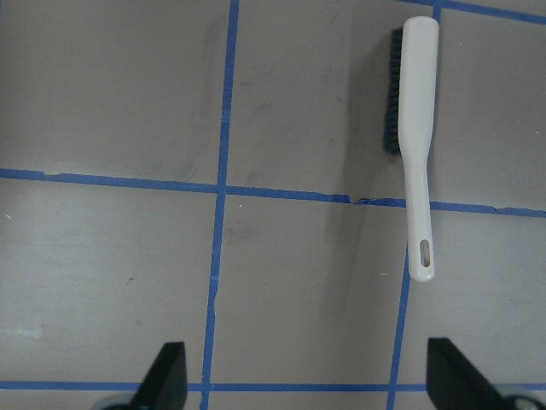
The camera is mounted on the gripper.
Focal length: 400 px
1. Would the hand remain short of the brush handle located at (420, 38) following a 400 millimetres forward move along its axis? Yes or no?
no
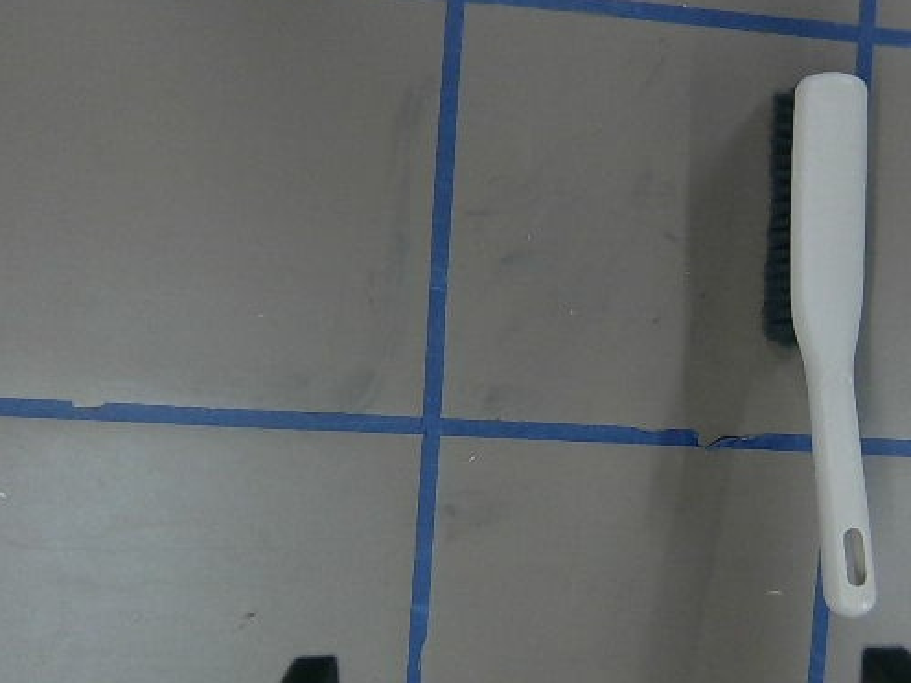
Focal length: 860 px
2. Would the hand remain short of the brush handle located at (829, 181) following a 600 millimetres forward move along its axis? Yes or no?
no
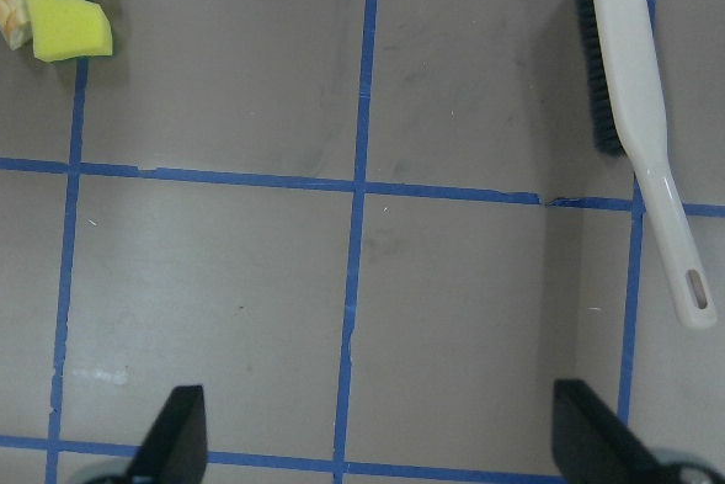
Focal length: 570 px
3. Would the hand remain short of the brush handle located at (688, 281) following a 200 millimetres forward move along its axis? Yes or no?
yes
